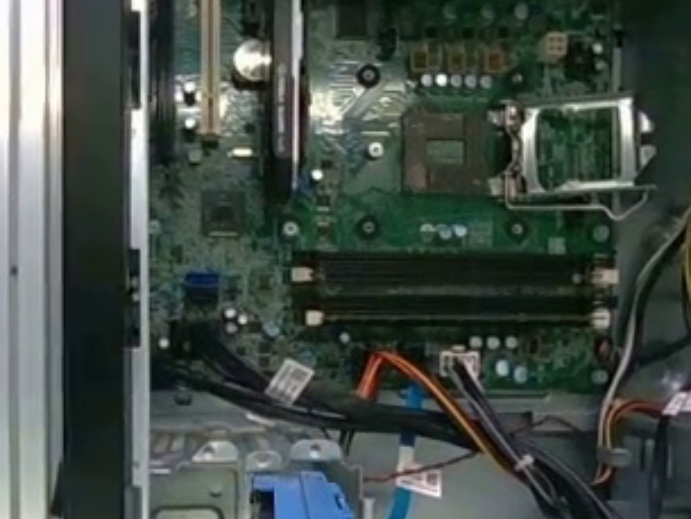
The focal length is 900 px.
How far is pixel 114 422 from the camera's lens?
0.898 ft

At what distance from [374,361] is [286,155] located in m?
0.104

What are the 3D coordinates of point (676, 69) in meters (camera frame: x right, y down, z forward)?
(0.148, -0.085, 0.434)

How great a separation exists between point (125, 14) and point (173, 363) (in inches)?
6.60

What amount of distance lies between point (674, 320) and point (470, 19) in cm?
18.6

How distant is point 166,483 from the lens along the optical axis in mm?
438

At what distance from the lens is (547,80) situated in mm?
473

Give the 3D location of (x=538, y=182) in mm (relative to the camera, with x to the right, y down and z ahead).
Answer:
(93, -36, 460)

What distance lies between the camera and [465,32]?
46.8 cm

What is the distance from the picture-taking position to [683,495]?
1.292ft

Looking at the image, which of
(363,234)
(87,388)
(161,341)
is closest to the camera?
(87,388)

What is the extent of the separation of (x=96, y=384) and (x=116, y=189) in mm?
62

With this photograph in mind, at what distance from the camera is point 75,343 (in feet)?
0.897

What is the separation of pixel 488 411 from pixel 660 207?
0.159 m

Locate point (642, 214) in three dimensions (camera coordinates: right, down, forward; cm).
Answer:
(15.2, -2.2, 48.5)

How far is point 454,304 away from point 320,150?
10.0 centimetres

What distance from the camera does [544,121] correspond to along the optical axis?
470 mm

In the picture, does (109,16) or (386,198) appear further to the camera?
(386,198)

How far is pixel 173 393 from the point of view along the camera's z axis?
43.9cm

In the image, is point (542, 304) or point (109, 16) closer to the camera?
point (109, 16)

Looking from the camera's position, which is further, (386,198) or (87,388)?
(386,198)

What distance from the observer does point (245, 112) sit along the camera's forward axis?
44.5 centimetres

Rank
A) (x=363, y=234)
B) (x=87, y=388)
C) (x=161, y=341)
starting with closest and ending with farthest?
1. (x=87, y=388)
2. (x=161, y=341)
3. (x=363, y=234)
